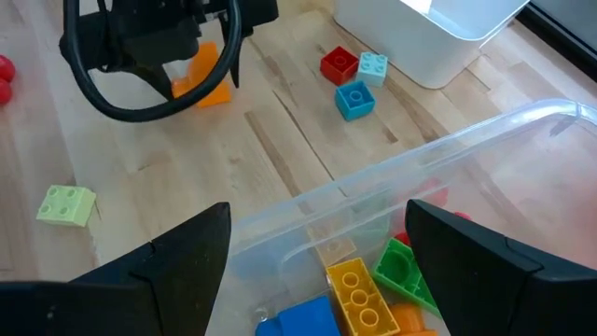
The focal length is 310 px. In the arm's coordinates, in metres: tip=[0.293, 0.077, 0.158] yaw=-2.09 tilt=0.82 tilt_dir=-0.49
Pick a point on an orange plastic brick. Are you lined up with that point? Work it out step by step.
Orange plastic brick: pixel (366, 311)
Where the gripper would land, going straight down: (315, 277)
Error right in the image ≈ 0.035 m
Error up in the image ≈ -0.027 m
Image right, in the arm's axes = (cos(yaw), sin(yaw)) = (cos(-2.09), sin(-2.09)) = (-0.496, -0.868)
Image up, in the arm's axes = (-sin(yaw), cos(yaw)) = (0.868, -0.496)
Move = error right × image right + error up × image up = 0.035 × (-0.496, -0.868) + (-0.027) × (0.868, -0.496) = (-0.041, -0.017) m
Goal = tip + move = (0.293, 0.077) + (-0.041, -0.017) = (0.252, 0.060) m
Distance to move = √((-0.041)² + (-0.017)²) = 0.044 m
Lined up (within 0.02 m)? 0.044 ≥ 0.02, so no
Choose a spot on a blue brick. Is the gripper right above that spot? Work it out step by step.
Blue brick: pixel (355, 99)
Where the gripper would land, going straight down: (315, 277)
Error right in the image ≈ 0.048 m
Error up in the image ≈ 0.182 m
Image right, in the arm's axes = (cos(yaw), sin(yaw)) = (cos(-2.09), sin(-2.09)) = (-0.496, -0.868)
Image up, in the arm's axes = (-sin(yaw), cos(yaw)) = (0.868, -0.496)
Move = error right × image right + error up × image up = 0.048 × (-0.496, -0.868) + 0.182 × (0.868, -0.496) = (0.134, -0.132) m
Goal = tip + move = (0.293, 0.077) + (0.134, -0.132) = (0.427, -0.055) m
Distance to move = √(0.134² + (-0.132)²) = 0.188 m
Lined up (within 0.02 m)? 0.188 ≥ 0.02, so no
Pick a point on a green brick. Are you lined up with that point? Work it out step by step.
Green brick: pixel (67, 205)
Where the gripper would land, going straight down: (315, 277)
Error right in the image ≈ -0.216 m
Error up in the image ≈ 0.055 m
Image right, in the arm's axes = (cos(yaw), sin(yaw)) = (cos(-2.09), sin(-2.09)) = (-0.496, -0.868)
Image up, in the arm's axes = (-sin(yaw), cos(yaw)) = (0.868, -0.496)
Move = error right × image right + error up × image up = -0.216 × (-0.496, -0.868) + 0.055 × (0.868, -0.496) = (0.155, 0.160) m
Goal = tip + move = (0.293, 0.077) + (0.155, 0.160) = (0.448, 0.237) m
Distance to move = √(0.155² + 0.160²) = 0.223 m
Lined up (within 0.02 m)? 0.223 ≥ 0.02, so no
